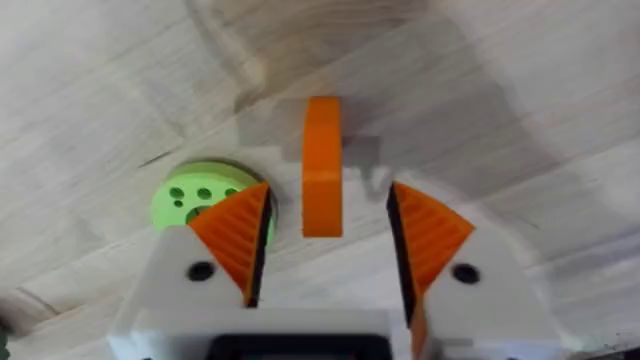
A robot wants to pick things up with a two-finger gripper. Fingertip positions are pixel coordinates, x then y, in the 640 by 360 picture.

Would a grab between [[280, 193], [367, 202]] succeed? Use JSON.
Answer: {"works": true}

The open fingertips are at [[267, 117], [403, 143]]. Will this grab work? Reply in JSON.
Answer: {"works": false, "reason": "slips"}

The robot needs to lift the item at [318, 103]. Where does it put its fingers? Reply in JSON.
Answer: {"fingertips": [[283, 171], [362, 170]]}

